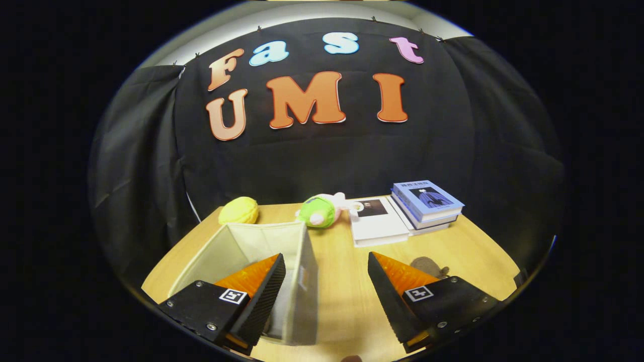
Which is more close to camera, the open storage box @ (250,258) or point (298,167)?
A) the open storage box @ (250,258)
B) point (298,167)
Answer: A
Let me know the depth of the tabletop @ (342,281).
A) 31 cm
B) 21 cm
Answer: A
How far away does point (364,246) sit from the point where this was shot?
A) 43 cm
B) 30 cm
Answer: A
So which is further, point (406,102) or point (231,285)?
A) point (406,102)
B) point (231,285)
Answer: A
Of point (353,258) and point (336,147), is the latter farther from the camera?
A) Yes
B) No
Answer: A
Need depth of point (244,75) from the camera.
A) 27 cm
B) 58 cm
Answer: B
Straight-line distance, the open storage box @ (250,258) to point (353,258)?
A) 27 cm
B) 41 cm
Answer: A
